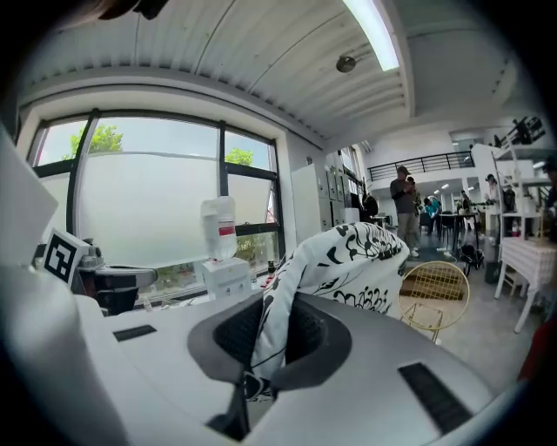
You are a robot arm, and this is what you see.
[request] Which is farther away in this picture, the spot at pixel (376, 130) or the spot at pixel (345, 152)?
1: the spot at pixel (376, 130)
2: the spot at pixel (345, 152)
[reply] 2
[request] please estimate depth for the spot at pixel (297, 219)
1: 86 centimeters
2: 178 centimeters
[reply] 2
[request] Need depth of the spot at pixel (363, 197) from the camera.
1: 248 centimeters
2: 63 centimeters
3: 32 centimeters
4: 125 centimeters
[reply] 1
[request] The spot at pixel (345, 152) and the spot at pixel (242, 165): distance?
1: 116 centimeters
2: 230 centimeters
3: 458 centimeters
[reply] 3
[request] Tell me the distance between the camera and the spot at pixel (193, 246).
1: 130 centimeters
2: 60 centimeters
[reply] 1
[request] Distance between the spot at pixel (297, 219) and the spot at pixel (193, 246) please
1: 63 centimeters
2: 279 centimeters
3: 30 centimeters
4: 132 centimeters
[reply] 4
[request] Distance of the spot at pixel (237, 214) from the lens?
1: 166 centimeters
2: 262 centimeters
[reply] 1
